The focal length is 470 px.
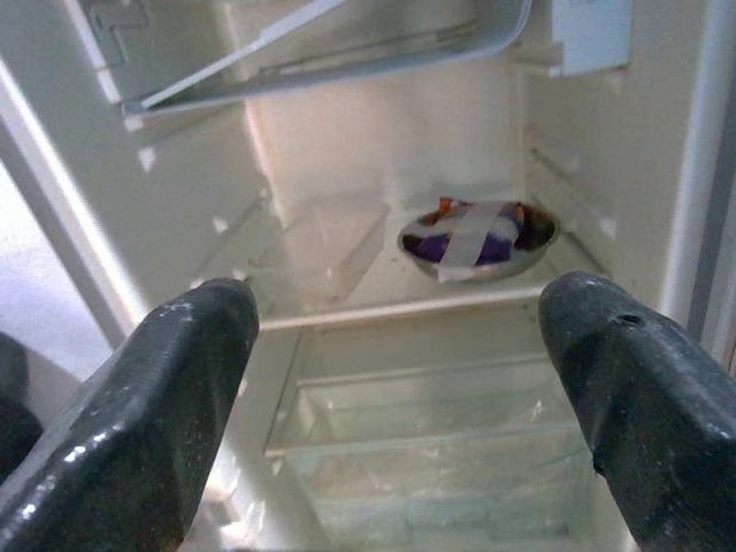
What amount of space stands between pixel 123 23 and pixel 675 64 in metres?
0.396

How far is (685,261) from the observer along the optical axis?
0.303m

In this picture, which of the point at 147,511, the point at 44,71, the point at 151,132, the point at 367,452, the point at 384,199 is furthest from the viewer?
the point at 384,199

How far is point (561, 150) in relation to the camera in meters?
0.475

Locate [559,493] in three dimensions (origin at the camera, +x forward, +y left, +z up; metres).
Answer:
(0.577, -0.232, -0.271)

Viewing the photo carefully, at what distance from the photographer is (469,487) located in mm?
572

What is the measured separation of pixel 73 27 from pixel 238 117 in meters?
0.250

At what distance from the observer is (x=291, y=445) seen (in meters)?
0.550

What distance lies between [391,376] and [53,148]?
464 millimetres

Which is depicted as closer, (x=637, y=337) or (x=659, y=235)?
(x=637, y=337)

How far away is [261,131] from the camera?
2.004ft

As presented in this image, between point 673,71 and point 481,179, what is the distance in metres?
0.351

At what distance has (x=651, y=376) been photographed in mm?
63

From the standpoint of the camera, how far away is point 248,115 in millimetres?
599

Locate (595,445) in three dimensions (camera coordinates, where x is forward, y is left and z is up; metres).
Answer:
(0.082, -0.039, -0.030)

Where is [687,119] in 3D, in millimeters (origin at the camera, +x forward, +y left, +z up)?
(269, -182, 90)

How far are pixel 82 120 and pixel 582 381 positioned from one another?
0.371m

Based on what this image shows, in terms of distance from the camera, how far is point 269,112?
597 millimetres

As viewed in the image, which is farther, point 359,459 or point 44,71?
point 359,459

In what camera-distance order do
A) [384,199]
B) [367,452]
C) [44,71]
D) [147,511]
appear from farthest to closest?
[384,199]
[367,452]
[44,71]
[147,511]

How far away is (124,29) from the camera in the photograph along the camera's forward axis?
372 millimetres

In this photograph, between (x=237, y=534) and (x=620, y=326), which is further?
(x=237, y=534)

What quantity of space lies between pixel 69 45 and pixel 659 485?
1.341 ft
